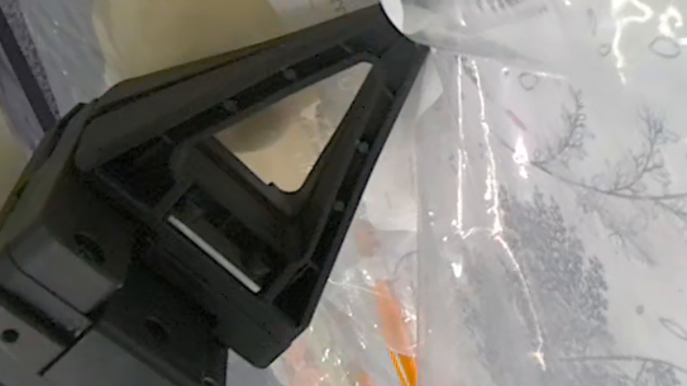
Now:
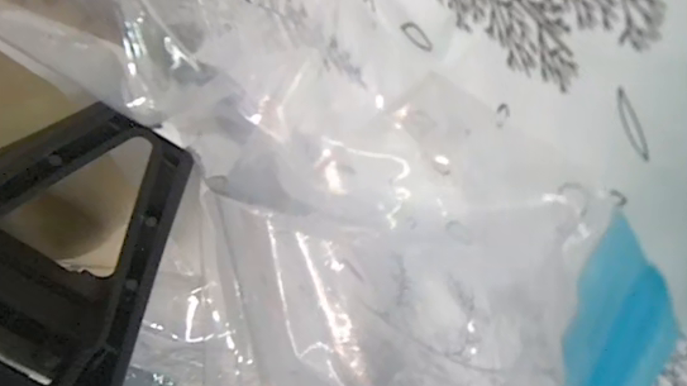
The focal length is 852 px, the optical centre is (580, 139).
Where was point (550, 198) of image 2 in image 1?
out of view
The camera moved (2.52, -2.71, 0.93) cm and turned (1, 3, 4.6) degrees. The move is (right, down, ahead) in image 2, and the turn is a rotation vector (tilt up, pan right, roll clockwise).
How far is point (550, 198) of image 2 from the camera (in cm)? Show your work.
Match in image 1: out of view, so can't triangulate
Depth ≈ 11.0 cm
